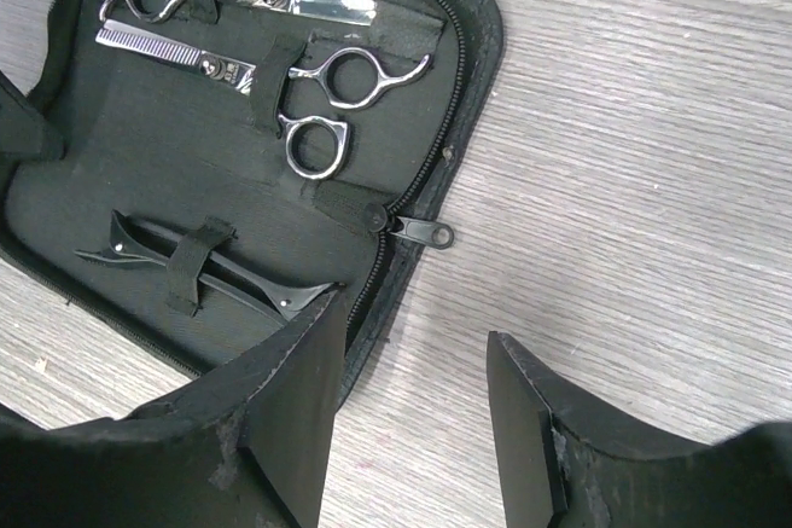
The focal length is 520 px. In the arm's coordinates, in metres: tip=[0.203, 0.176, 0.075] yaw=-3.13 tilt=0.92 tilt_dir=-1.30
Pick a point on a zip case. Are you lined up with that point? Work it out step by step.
Zip case: pixel (226, 148)
Spot straight below the gripper: (463, 323)
Gap right in the image ≈ -0.107 m
Gap up in the image ≈ 0.076 m
Image right, in the arm's axes = (cos(yaw), sin(yaw)) = (cos(-3.13), sin(-3.13)) = (-1.000, -0.012)
Image up, in the arm's axes = (-sin(yaw), cos(yaw)) = (0.012, -1.000)
Move = gap right * image right + gap up * image up = -0.107 * (-1.000, -0.012) + 0.076 * (0.012, -1.000) = (0.108, -0.075) m
New position = tip + move = (0.203, 0.176) + (0.108, -0.075) = (0.311, 0.101) m
Distance to move = sqrt(0.108^2 + (-0.075)^2) = 0.131 m
Lined up (within 0.02 m)? 0.131 >= 0.02, so no
